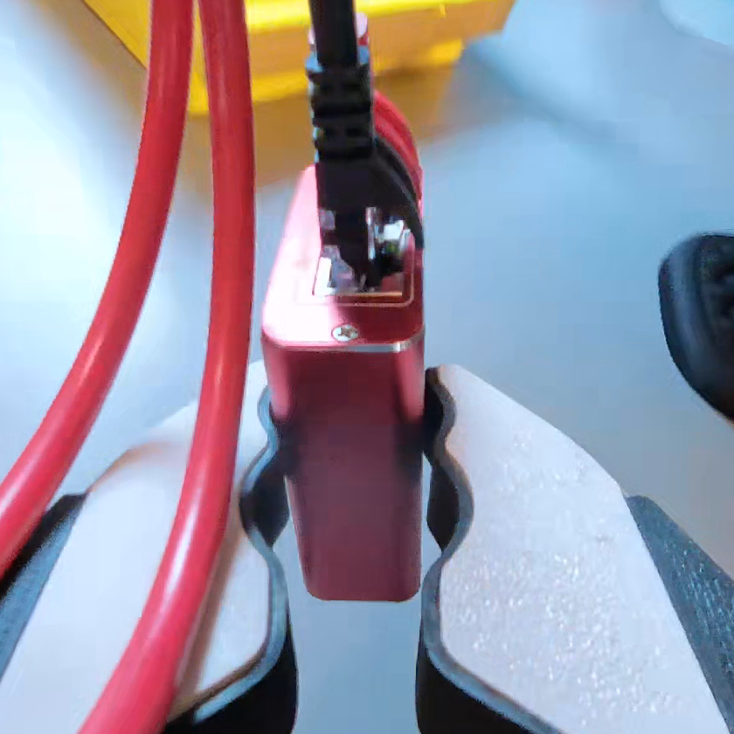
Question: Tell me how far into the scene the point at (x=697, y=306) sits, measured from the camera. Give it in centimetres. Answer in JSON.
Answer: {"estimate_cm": 32.9}

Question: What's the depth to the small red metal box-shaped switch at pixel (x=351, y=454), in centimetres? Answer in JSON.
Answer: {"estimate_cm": 11.2}

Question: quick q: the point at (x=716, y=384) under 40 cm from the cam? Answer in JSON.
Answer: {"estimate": true}

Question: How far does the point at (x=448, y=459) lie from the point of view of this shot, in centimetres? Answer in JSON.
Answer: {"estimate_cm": 10.0}

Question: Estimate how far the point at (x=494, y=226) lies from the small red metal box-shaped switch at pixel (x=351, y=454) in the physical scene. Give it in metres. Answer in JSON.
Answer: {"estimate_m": 0.263}

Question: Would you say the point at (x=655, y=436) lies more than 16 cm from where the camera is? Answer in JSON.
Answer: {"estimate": true}

